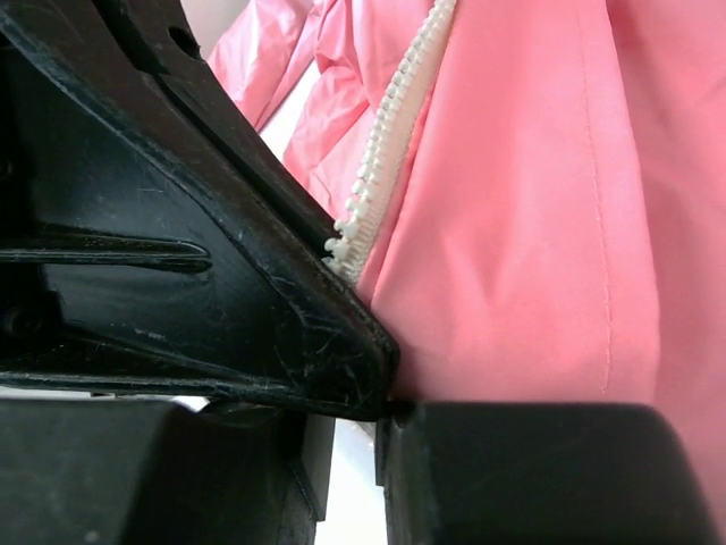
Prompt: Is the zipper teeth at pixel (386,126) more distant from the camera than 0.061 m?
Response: yes

